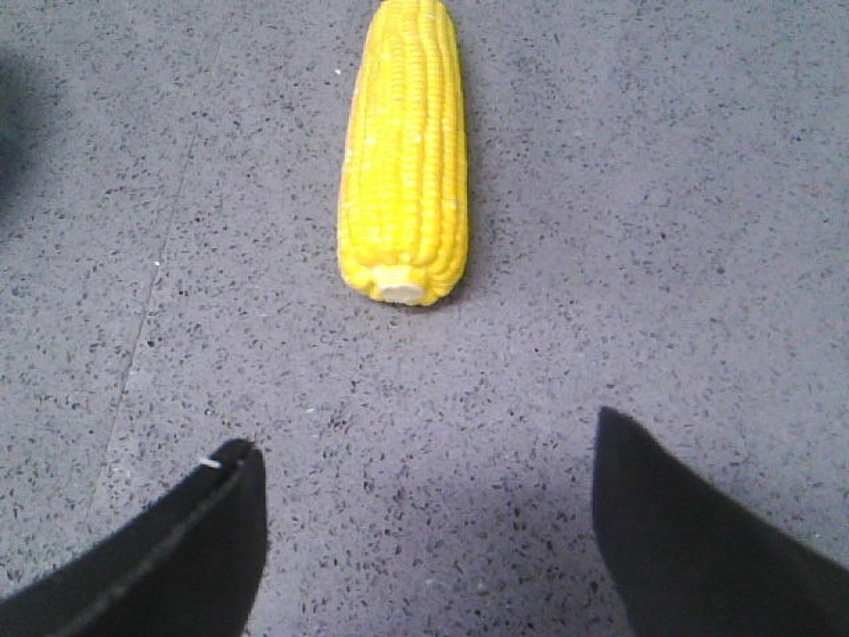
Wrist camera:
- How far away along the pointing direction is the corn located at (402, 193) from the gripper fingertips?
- 5.7 inches.
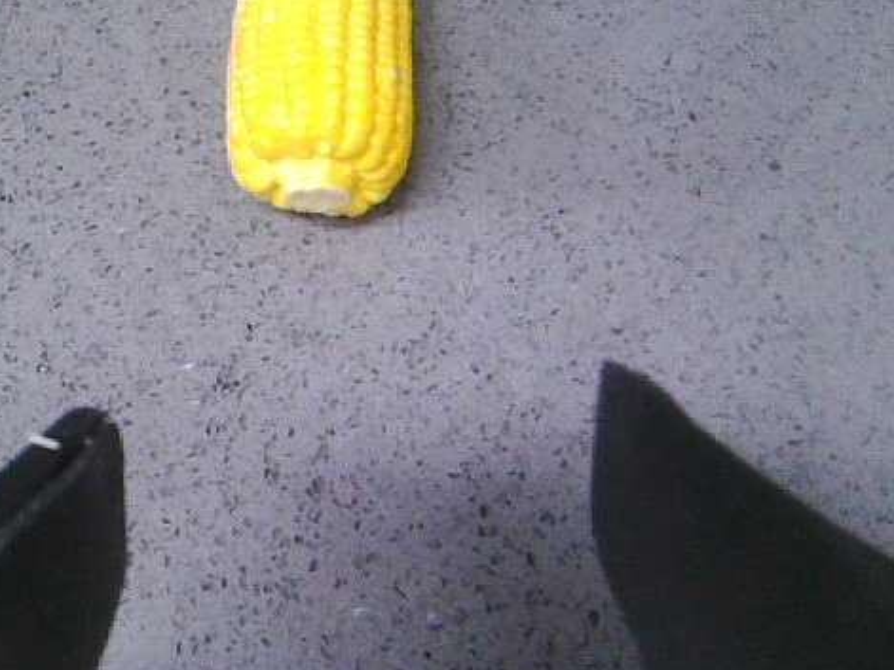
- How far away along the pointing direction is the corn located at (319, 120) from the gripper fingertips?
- 5.2 inches.
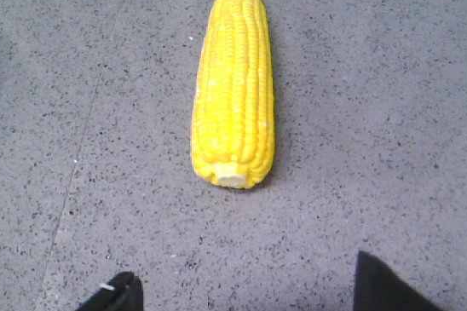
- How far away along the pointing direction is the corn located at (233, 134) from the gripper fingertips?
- 5.4 inches.
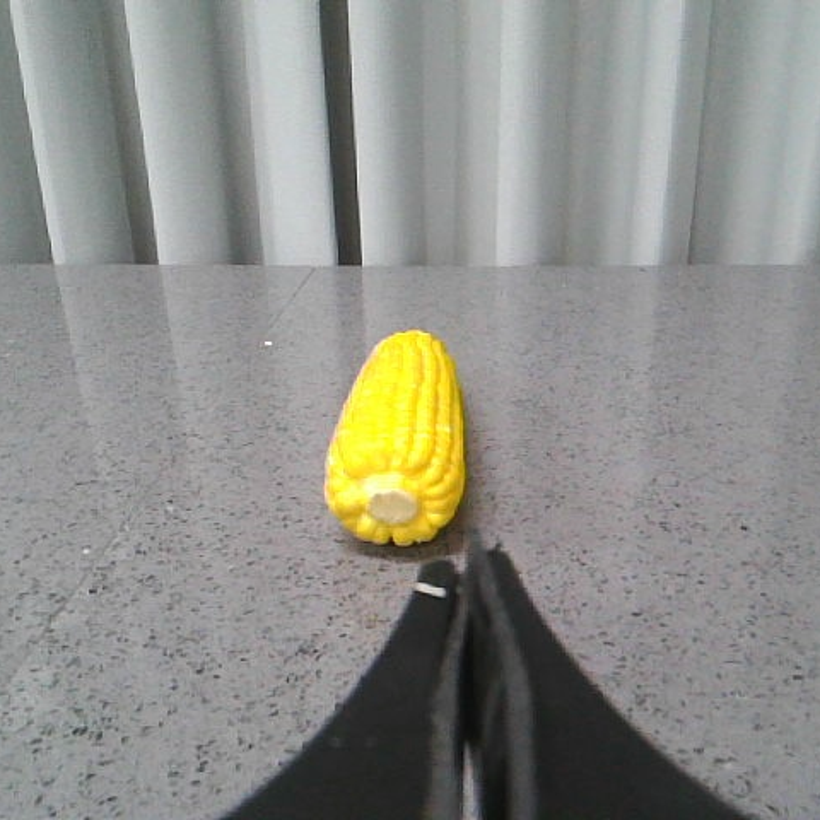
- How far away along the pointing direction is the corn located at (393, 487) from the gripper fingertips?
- 6.2 inches.
